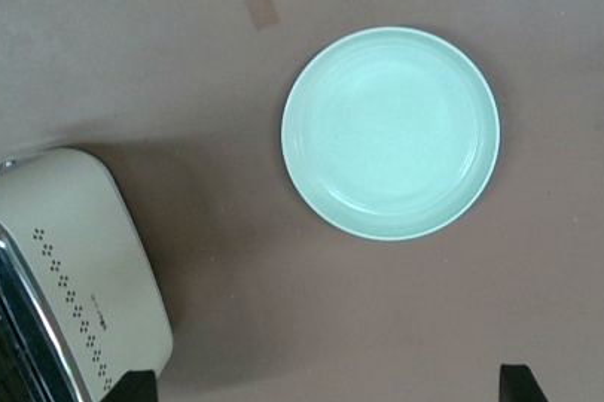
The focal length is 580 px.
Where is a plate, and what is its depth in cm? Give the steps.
Location: (389, 118)
Edges: (281, 133), (499, 133)
Apparent size = 499 - 281 = 218 px
True size ≈ 20.1 cm
Depth = focal length × true size / apparent size = 580 × 20.1 / 218 = 53.5 cm
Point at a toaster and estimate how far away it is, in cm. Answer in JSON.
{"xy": [18, 265], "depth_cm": 39.3}
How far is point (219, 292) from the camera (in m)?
0.59
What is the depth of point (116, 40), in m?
0.53
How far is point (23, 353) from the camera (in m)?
0.41
